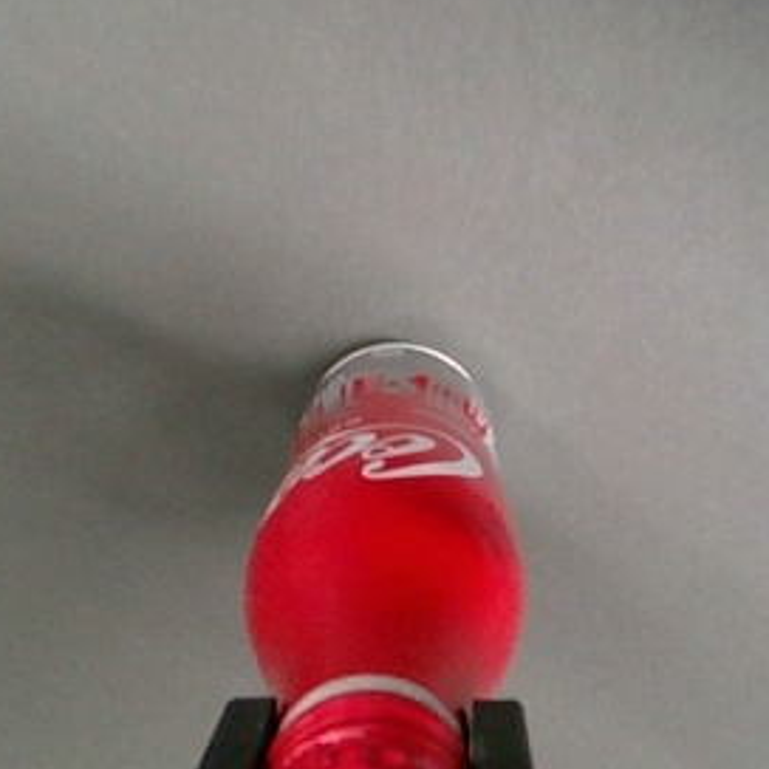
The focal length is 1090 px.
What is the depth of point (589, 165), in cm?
28.9
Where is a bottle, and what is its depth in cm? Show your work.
Pixel: (388, 561)
Endpoints: (255, 648), (513, 648)
Size in pixels = 513 - 255 = 258 px
Physical size: about 4.3 cm
Distance from the camera = focal length * physical size / size in pixels = 1090 * 4.3 / 258 = 18.2 cm
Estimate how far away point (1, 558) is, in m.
0.310
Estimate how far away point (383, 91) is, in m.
0.284
